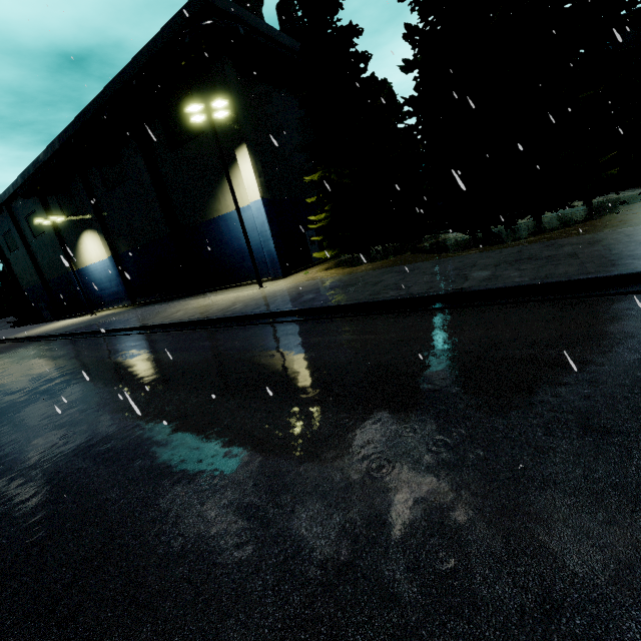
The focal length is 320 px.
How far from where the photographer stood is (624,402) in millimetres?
3188

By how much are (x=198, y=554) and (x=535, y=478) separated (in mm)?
2883

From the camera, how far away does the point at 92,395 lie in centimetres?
776

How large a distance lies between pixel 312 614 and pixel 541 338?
4712 mm

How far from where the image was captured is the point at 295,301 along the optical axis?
448 inches

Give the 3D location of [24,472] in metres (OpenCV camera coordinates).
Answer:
(-4.52, 2.32, 4.89)

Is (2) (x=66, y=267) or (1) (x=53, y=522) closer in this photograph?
(1) (x=53, y=522)

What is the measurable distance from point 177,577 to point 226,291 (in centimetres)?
2146

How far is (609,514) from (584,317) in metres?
3.97

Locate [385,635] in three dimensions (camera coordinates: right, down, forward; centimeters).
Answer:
(38, 185, 188)

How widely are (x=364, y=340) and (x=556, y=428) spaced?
3940 mm

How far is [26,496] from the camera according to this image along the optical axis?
4.25 m

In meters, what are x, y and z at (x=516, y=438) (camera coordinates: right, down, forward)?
(1.89, 1.13, 3.09)

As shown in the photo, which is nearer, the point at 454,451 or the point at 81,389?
the point at 454,451

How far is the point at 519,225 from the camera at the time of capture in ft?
56.9

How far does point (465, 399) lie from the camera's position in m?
3.89

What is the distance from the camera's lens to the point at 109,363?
34.9ft

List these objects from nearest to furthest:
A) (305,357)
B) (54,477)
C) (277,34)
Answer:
(54,477) < (305,357) < (277,34)

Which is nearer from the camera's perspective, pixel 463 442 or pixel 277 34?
pixel 463 442

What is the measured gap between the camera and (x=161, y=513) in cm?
331

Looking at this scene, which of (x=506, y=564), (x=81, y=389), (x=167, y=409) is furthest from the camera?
(x=81, y=389)

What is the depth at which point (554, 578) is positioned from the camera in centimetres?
194

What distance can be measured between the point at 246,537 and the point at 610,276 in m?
7.31
